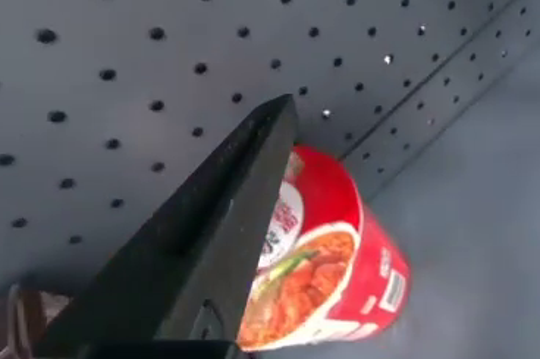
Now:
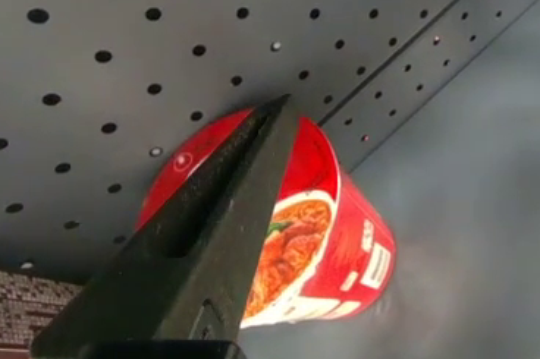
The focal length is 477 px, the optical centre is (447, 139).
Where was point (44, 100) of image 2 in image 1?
[106, 145]
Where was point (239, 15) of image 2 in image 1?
[272, 65]
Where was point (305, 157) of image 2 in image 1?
[329, 191]
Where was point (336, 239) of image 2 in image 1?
[358, 266]
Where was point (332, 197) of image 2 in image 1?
[355, 228]
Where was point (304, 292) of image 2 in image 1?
[330, 315]
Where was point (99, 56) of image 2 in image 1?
[153, 106]
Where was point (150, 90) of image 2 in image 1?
[194, 133]
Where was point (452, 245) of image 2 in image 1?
[463, 270]
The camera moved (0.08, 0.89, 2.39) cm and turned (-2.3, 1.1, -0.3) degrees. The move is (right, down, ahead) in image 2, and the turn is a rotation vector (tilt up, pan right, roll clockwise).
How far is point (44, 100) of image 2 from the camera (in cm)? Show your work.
Same point in image 1: (106, 145)
Lens distortion: too large to triangulate
Depth by eye ≈ 17.9 cm
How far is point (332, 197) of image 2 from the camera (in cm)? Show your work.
Same point in image 1: (355, 228)
Lens distortion: small
Corrected for the turn = (355, 228) rotated by (2.3, -1.1, 0.3) degrees = (346, 208)
Parallax in x = 346 − 332 = 14 px
Pixels from centre = 346 − 447 = -101 px
Depth = (focal length × move right − pixels from centre × move ahead) ÷ parallax = (477 × 0.08 − (-101) × 2.39) ÷ 14 = (38.16 − (-241.39)) ÷ 14 = 279.55 ÷ 14 = 20.0 cm
